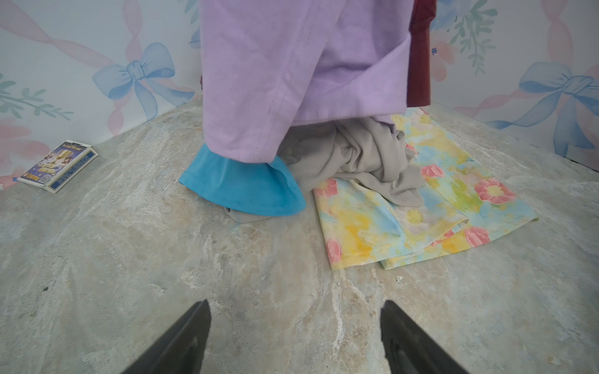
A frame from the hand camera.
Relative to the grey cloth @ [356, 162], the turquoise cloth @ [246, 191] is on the left in the image.
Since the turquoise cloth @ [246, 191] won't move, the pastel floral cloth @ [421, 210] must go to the left in the image to meet it.
